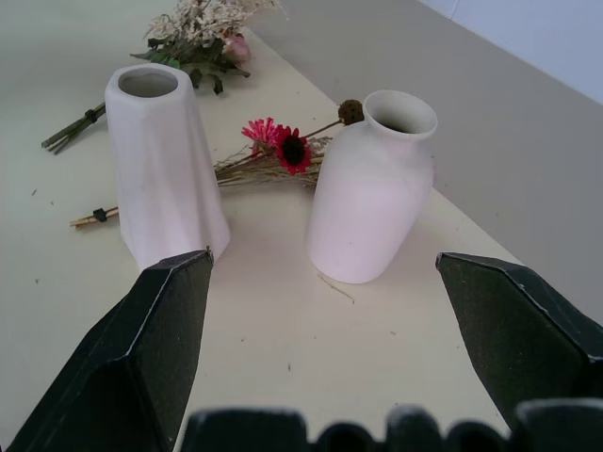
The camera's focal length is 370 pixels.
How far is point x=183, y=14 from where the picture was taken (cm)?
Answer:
Around 41.3cm
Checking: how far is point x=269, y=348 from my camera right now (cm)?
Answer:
Around 25.6cm
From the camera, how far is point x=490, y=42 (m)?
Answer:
Around 0.668m
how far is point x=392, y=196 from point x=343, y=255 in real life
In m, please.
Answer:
Around 0.067m
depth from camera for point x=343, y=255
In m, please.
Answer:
Around 0.274m
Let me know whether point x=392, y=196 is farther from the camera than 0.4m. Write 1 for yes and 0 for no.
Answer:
0
